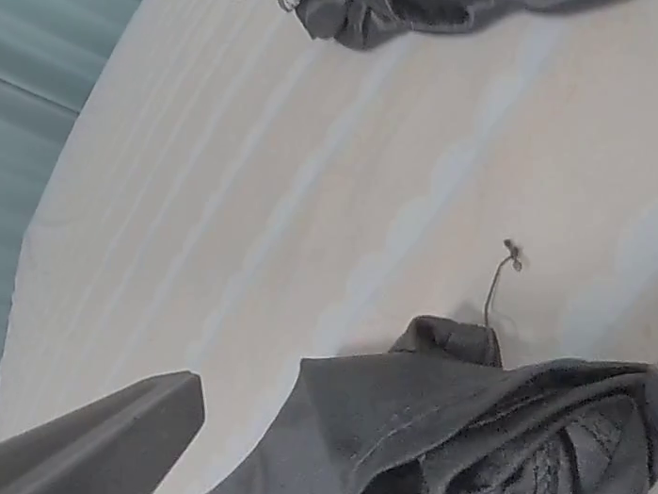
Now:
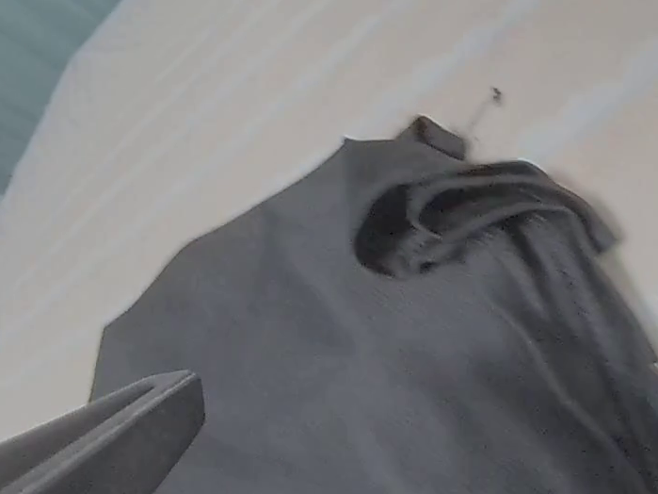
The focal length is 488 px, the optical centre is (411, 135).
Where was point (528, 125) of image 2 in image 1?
[572, 292]
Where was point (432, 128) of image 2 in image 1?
[440, 326]
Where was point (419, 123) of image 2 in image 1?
[419, 325]
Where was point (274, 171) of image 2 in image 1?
[255, 386]
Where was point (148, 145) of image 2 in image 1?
[112, 348]
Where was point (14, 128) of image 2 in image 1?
out of view
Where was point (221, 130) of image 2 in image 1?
[181, 329]
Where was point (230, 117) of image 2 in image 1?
[186, 310]
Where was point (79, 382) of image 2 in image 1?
out of view
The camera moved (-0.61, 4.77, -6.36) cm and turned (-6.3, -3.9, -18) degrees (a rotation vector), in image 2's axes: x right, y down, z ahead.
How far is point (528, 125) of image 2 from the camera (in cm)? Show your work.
In image 1: (572, 292)
Lens distortion: too large to triangulate
Depth: about 19.7 cm
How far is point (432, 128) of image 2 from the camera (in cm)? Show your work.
In image 1: (440, 326)
Lens distortion: too large to triangulate
Depth: about 21.1 cm
